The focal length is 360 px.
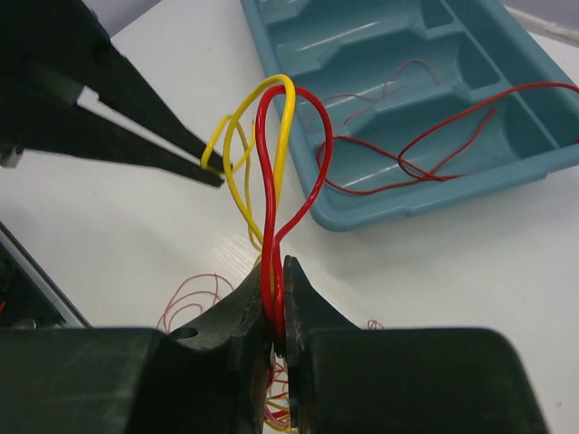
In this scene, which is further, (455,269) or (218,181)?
(455,269)

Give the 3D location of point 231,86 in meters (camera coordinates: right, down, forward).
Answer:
(-0.091, -0.202, 0.540)

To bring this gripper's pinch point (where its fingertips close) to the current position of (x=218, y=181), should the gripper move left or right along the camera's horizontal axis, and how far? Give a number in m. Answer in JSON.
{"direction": "left", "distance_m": 0.030}

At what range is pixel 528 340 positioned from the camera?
344 millimetres

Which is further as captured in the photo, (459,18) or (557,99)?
(459,18)

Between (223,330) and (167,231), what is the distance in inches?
15.25

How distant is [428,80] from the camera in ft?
1.607

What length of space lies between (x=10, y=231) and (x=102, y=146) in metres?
0.450

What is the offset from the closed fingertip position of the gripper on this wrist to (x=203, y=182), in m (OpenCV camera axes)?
(-0.037, -0.037, 0.021)

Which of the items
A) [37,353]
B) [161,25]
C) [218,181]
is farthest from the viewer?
[161,25]

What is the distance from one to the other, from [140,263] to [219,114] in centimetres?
23.7

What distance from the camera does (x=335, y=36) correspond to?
0.536 m

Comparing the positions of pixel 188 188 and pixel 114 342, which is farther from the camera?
pixel 188 188

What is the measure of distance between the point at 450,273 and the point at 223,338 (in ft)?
1.195

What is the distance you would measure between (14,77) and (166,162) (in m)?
0.059

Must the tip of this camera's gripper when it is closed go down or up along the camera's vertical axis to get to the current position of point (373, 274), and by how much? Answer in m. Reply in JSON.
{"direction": "down", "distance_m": 0.040}

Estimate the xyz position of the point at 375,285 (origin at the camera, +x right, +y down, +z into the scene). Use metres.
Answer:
(0.091, 0.071, 0.383)

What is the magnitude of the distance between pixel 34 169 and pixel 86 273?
0.663 ft

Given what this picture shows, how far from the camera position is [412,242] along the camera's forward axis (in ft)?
1.314

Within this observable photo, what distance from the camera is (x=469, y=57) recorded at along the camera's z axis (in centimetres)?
46.7

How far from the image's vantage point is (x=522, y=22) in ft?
1.806

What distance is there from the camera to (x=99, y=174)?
490 millimetres

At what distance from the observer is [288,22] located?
524mm

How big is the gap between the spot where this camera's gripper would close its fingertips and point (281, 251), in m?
0.262

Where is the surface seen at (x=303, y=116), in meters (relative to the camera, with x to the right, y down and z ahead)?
(0.016, -0.139, 0.480)

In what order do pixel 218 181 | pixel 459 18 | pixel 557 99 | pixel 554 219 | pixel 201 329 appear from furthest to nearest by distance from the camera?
pixel 459 18, pixel 554 219, pixel 557 99, pixel 218 181, pixel 201 329

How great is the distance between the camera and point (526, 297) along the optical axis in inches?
14.24
